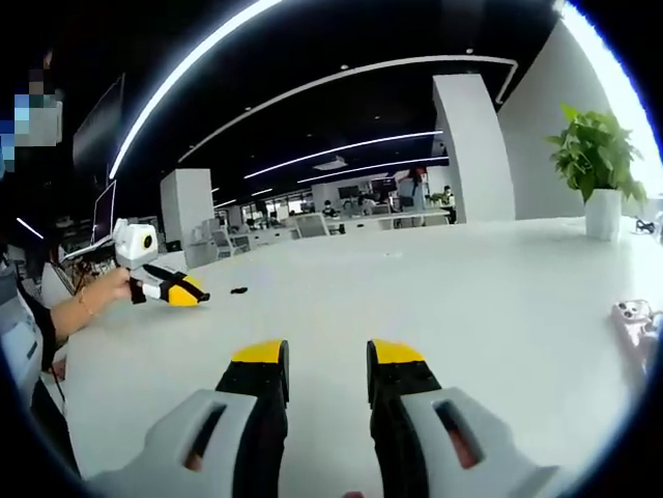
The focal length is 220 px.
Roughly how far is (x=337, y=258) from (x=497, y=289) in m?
0.44

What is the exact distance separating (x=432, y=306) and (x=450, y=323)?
0.05 metres

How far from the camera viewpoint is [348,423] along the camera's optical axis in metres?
0.11

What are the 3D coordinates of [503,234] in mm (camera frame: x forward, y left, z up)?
(503, -528, 24)

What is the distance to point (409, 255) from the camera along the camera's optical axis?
509 mm

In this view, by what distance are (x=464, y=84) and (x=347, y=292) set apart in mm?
2784

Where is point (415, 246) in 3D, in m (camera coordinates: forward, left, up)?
(0.587, -0.240, -0.010)

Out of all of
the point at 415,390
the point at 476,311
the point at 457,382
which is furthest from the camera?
the point at 476,311

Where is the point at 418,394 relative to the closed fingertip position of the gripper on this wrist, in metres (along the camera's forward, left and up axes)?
(-0.071, -0.019, 0.002)

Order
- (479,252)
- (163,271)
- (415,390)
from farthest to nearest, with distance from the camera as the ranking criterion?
(479,252) > (163,271) > (415,390)

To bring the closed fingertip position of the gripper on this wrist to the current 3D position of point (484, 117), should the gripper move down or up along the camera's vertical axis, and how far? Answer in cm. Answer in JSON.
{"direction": "up", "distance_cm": 150.1}

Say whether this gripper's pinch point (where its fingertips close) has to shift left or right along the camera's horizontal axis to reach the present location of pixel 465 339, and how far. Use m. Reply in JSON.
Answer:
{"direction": "right", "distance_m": 0.118}

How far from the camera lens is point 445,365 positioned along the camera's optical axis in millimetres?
140

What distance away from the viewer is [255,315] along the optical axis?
12.04 inches

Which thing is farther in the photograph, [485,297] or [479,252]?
[479,252]

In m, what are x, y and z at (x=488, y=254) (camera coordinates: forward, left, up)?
(0.377, -0.341, -0.026)

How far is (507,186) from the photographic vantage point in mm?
1784

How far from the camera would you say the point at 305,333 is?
0.24 m

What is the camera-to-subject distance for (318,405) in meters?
0.13

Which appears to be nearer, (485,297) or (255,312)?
(485,297)

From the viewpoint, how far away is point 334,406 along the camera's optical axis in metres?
0.12

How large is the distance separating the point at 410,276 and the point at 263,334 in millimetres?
266

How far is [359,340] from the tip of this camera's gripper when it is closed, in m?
0.10

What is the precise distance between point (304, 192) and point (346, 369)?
14.421 ft

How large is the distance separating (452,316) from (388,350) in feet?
0.54

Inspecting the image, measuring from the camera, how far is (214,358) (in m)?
0.19
